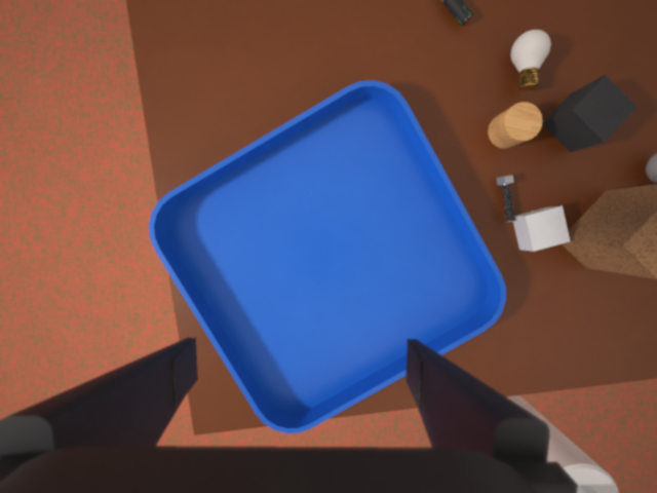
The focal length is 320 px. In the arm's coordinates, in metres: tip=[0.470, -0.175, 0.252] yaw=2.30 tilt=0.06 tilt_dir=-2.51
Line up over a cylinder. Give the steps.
Cylinder: pixel (515, 125)
Where the gripper would land: (317, 272)
Offset right in the picture ≈ 0.198 m
Offset up in the picture ≈ 0.152 m
Picture right, in the arm's axes = (cos(yaw), sin(yaw)) = (cos(2.30), sin(2.30)) = (-0.666, 0.746)
Picture up, in the arm's axes = (-sin(yaw), cos(yaw)) = (-0.746, -0.666)
Move = offset right · picture right + offset up · picture up = 0.198 · (-0.666, 0.746) + 0.152 · (-0.746, -0.666) = (-0.245, 0.046) m
Goal = tip + move = (0.470, -0.175) + (-0.245, 0.046) = (0.225, -0.129) m
Distance to move = √((-0.245)² + 0.046²) = 0.249 m
Already lined up (within 0.02 m)? 0.249 ≥ 0.02, so no
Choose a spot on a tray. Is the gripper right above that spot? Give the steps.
Tray: pixel (327, 257)
Where the gripper would land: (317, 272)
Offset right in the picture ≈ 0.011 m
Offset up in the picture ≈ 0.017 m
Picture right, in the arm's axes = (cos(yaw), sin(yaw)) = (cos(2.30), sin(2.30)) = (-0.666, 0.746)
Picture up, in the arm's axes = (-sin(yaw), cos(yaw)) = (-0.746, -0.666)
Move = offset right · picture right + offset up · picture up = 0.011 · (-0.666, 0.746) + 0.017 · (-0.746, -0.666) = (-0.020, -0.003) m
Goal = tip + move = (0.470, -0.175) + (-0.020, -0.003) = (0.450, -0.178) m
Distance to move = √((-0.020)² + (-0.003)²) = 0.02022 m
Lined up (within 0.02 m)? 0.02022 ≥ 0.02, so no
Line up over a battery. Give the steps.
Battery: pixel (458, 10)
Where the gripper would land: (317, 272)
Offset right in the picture ≈ 0.145 m
Offset up in the picture ≈ 0.274 m
Picture right, in the arm's axes = (cos(yaw), sin(yaw)) = (cos(2.30), sin(2.30)) = (-0.666, 0.746)
Picture up, in the arm's axes = (-sin(yaw), cos(yaw)) = (-0.746, -0.666)
Move = offset right · picture right + offset up · picture up = 0.145 · (-0.666, 0.746) + 0.274 · (-0.746, -0.666) = (-0.301, -0.074) m
Goal = tip + move = (0.470, -0.175) + (-0.301, -0.074) = (0.169, -0.249) m
Distance to move = √((-0.301)² + (-0.074)²) = 0.310 m
Already lined up (within 0.02 m)? 0.310 ≥ 0.02, so no
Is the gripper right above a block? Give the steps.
Block: pixel (541, 228)
Where the gripper would land: (317, 272)
Offset right in the picture ≈ 0.234 m
Offset up in the picture ≈ 0.050 m
Picture right, in the arm's axes = (cos(yaw), sin(yaw)) = (cos(2.30), sin(2.30)) = (-0.666, 0.746)
Picture up, in the arm's axes = (-sin(yaw), cos(yaw)) = (-0.746, -0.666)
Move = offset right · picture right + offset up · picture up = 0.234 · (-0.666, 0.746) + 0.050 · (-0.746, -0.666) = (-0.193, 0.141) m
Goal = tip + move = (0.470, -0.175) + (-0.193, 0.141) = (0.277, -0.034) m
Distance to move = √((-0.193)² + 0.141²) = 0.239 m
Lined up (within 0.02 m)? 0.239 ≥ 0.02, so no
